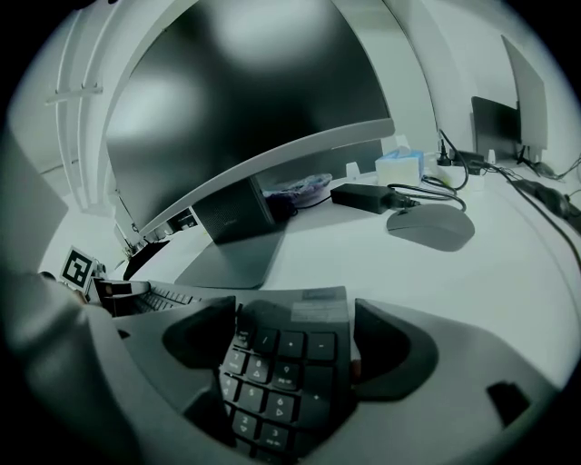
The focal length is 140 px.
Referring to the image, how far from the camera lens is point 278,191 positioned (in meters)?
0.288

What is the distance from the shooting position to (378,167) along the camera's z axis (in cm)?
27.9

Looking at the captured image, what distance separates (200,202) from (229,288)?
19.5 cm

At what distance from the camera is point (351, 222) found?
21.3cm

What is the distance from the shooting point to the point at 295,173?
44.9 cm

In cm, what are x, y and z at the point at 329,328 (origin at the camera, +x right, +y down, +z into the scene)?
(2.3, 6.2, 7.6)

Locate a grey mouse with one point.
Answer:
[431,224]

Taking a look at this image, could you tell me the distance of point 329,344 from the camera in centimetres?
6.7

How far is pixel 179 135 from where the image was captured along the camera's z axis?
125mm

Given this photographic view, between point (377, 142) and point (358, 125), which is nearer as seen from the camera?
point (358, 125)

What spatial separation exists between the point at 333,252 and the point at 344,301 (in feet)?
0.273

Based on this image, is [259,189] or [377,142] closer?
[259,189]

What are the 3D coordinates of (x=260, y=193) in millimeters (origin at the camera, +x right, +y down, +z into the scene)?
(-58, -65, 231)

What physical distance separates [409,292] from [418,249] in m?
0.060

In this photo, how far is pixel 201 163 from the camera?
0.459 ft

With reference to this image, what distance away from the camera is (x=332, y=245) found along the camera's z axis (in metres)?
0.180

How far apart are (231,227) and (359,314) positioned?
0.268m

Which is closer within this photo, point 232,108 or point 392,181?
point 232,108
